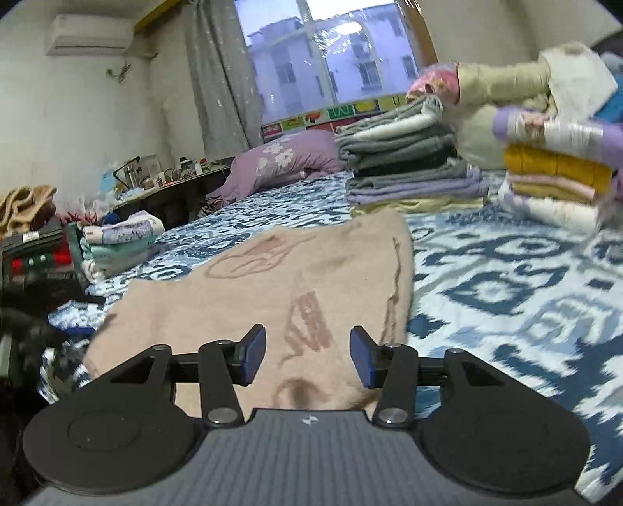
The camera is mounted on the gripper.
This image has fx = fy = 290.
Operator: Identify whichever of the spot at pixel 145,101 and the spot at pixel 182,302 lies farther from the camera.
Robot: the spot at pixel 145,101
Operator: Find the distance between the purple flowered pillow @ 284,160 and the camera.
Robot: ~4.5 feet
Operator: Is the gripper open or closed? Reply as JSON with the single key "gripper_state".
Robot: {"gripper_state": "open"}
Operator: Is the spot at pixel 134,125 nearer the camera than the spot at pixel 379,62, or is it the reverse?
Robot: the spot at pixel 379,62
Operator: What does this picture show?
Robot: A gripper faces a beige cloth laid out on a bed with a blue and white patterned cover, with stacks of folded fabrics, a purple pillow and a window behind it.
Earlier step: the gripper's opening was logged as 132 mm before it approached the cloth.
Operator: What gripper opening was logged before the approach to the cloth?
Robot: The logged gripper opening was 132 mm.
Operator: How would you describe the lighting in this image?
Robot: Bright indoor lighting
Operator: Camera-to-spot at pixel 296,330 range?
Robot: ~0.8 feet
